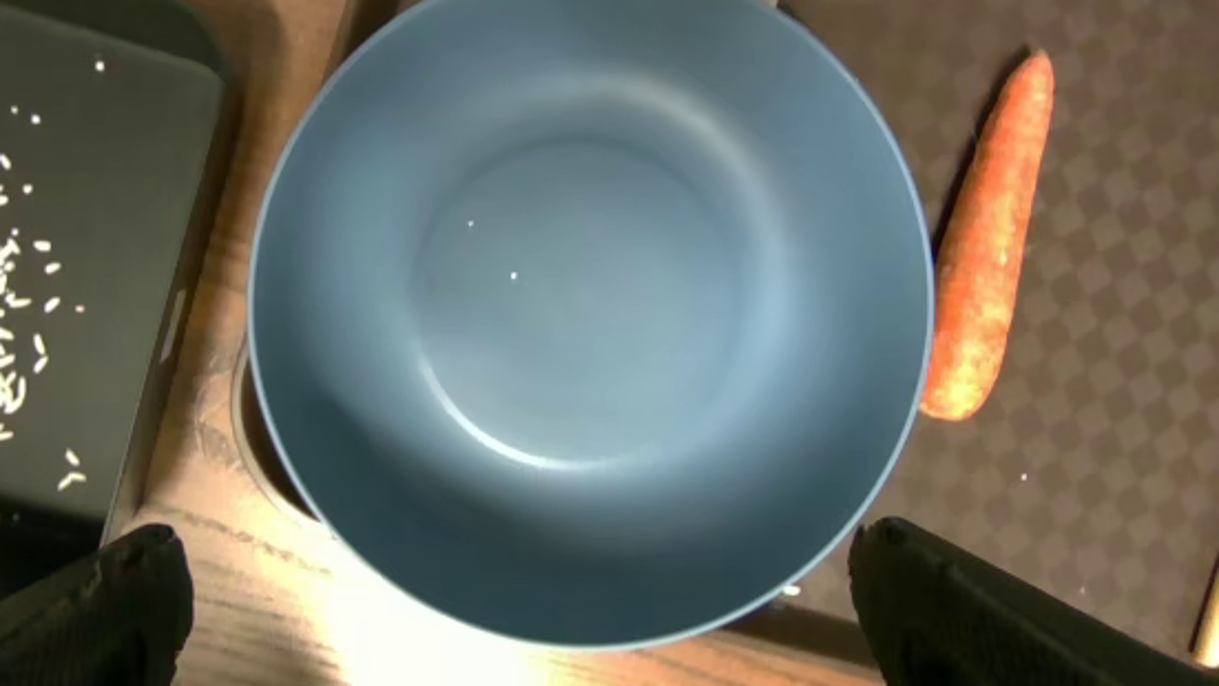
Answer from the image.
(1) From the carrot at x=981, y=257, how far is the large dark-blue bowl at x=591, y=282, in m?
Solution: 0.133
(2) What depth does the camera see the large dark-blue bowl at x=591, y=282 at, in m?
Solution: 0.253
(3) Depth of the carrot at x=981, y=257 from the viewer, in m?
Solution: 0.244
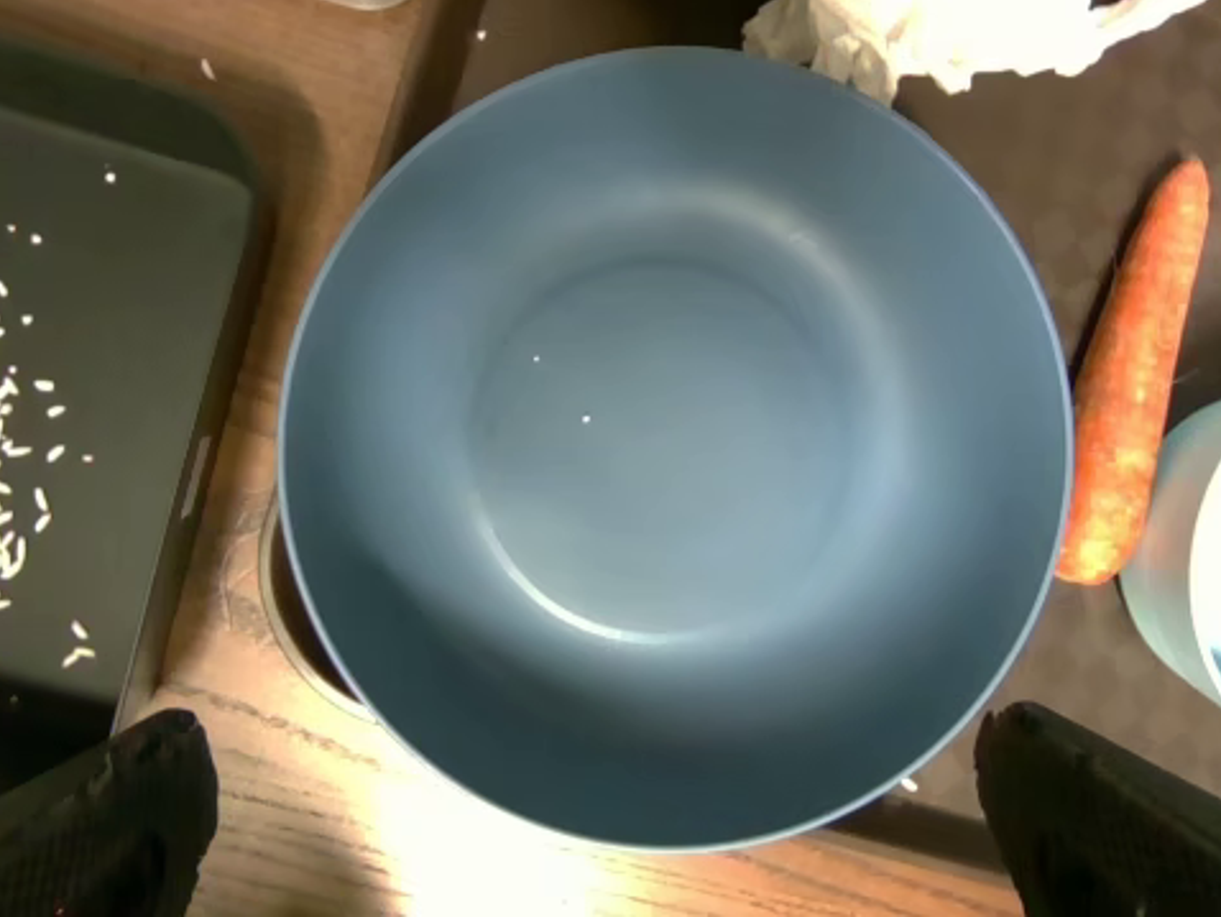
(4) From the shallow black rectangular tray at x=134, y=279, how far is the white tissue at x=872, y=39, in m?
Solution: 0.223
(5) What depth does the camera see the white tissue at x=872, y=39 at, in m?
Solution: 0.235
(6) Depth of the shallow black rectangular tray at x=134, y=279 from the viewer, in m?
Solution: 0.238
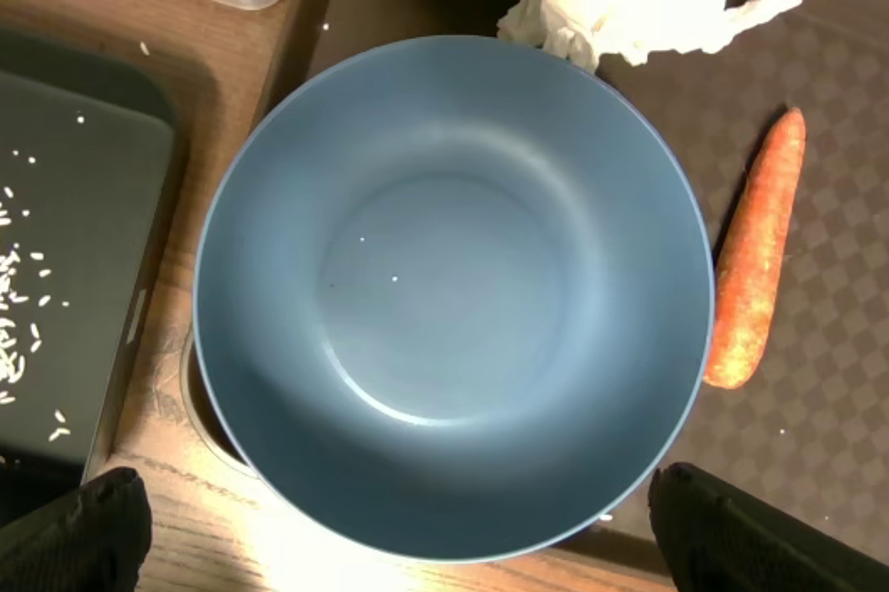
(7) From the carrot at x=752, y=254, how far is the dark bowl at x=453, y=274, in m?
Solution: 0.135
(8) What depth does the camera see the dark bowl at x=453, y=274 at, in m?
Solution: 0.252
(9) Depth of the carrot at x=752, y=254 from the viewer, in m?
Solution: 0.244
